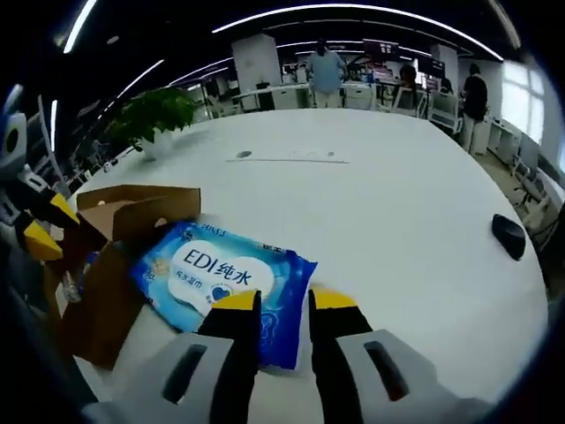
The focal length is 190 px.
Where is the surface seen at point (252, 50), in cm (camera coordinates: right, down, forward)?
(-92.0, -460.2, 391.5)

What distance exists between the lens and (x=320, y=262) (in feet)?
0.635

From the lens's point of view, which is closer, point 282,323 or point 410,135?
point 282,323

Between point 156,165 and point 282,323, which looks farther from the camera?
point 156,165

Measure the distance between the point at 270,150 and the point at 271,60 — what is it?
5.640 meters

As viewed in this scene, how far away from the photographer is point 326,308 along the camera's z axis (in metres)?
0.080

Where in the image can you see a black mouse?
[510, 237]

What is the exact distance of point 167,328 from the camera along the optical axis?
142 millimetres

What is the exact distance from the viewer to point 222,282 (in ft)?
0.484

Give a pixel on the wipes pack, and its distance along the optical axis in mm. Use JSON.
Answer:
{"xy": [221, 281], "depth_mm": 148}

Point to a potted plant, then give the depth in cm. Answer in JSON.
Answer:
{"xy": [158, 110], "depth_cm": 48.7}

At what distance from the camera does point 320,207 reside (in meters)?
0.262

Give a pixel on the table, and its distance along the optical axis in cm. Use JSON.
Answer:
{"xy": [380, 194], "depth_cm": 26.6}

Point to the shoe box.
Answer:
(116, 248)

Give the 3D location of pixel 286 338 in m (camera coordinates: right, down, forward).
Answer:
(0.002, 0.095, 0.111)

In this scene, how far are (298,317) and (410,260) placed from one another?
0.479 feet

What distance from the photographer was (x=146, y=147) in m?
0.563

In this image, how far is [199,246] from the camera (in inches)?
7.15

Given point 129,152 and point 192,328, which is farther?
point 129,152

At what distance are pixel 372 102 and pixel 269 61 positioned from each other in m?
3.791

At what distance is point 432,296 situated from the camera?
0.434ft

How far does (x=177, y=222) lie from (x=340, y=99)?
281.5 centimetres
